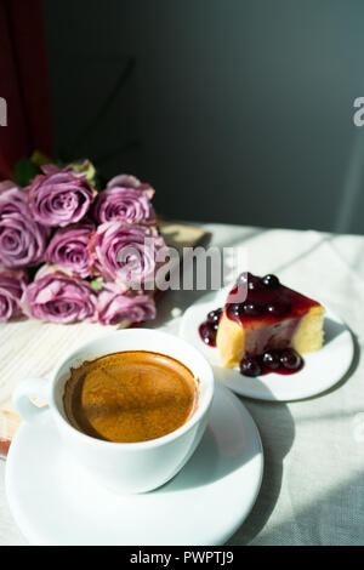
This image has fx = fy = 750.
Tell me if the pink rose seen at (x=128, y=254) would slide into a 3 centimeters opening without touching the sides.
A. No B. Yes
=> A
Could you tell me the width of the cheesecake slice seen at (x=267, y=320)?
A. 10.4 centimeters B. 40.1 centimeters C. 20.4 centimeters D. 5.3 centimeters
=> D
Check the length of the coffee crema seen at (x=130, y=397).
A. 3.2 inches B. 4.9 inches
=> A
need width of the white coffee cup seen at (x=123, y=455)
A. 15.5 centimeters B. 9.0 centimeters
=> B
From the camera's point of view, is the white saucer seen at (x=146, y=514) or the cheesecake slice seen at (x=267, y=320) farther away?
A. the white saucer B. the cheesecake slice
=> B
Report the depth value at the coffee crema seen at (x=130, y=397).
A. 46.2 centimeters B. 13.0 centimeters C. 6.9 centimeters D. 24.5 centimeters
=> A
